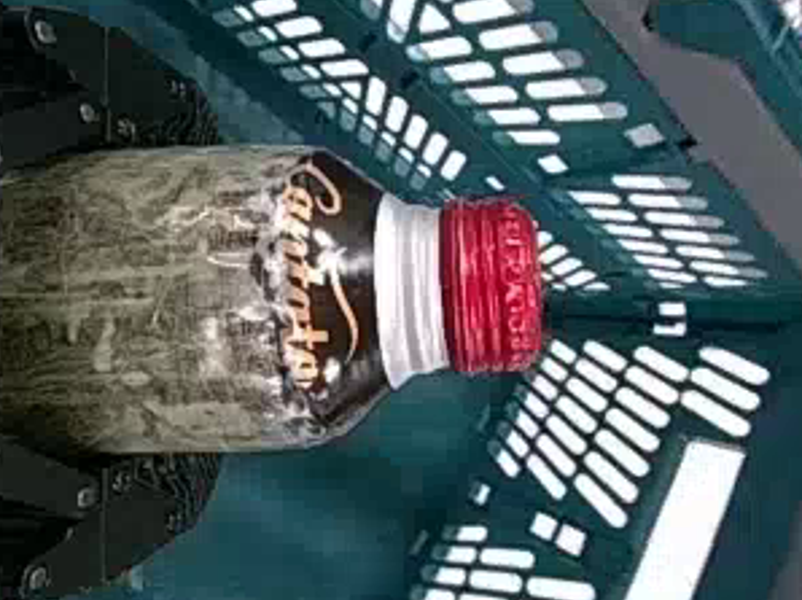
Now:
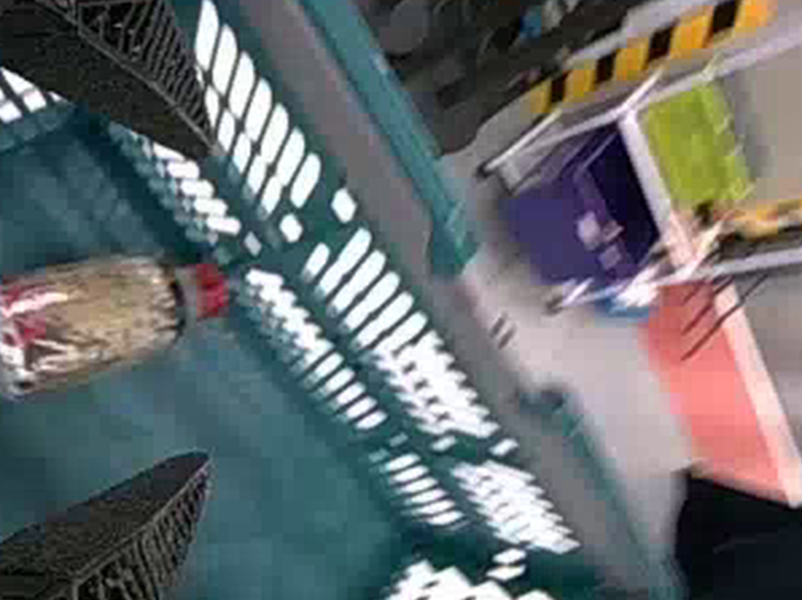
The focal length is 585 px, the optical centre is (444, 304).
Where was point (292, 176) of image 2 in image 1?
out of view
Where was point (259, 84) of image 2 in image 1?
out of view
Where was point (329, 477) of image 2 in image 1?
hidden
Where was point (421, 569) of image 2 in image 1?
[556, 347]
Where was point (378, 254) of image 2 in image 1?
out of view
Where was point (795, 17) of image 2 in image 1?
out of view
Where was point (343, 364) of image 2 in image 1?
[386, 92]
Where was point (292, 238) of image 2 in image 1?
out of view
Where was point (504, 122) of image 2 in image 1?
out of view
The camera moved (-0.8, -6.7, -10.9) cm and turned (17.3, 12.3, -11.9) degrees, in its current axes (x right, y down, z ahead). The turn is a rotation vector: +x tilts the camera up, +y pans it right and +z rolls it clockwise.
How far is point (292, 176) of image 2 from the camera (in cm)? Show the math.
In image 1: out of view, so can't triangulate
Depth: about 29.7 cm
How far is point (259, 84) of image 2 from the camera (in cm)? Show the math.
In image 1: out of view, so can't triangulate
Depth: about 26.6 cm
